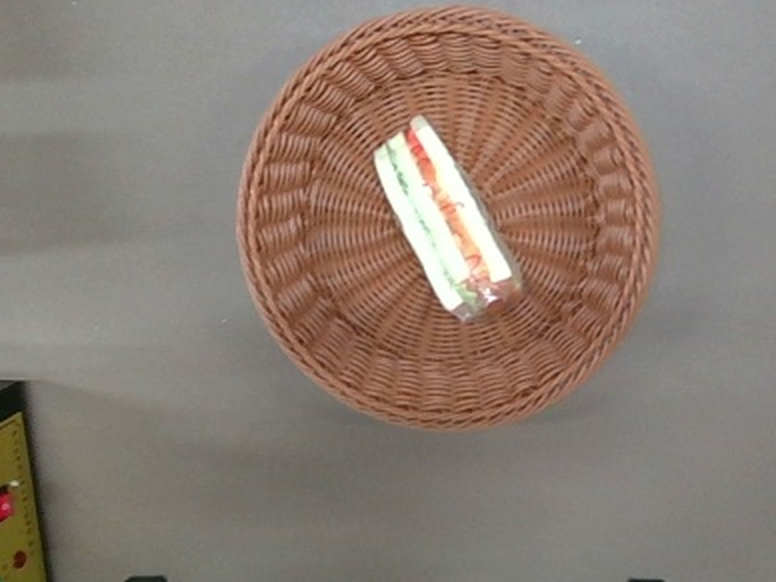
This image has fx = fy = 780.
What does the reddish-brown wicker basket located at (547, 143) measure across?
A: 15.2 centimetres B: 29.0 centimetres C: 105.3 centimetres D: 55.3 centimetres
B: 29.0 centimetres
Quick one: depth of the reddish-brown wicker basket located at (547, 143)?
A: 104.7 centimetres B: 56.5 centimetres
B: 56.5 centimetres
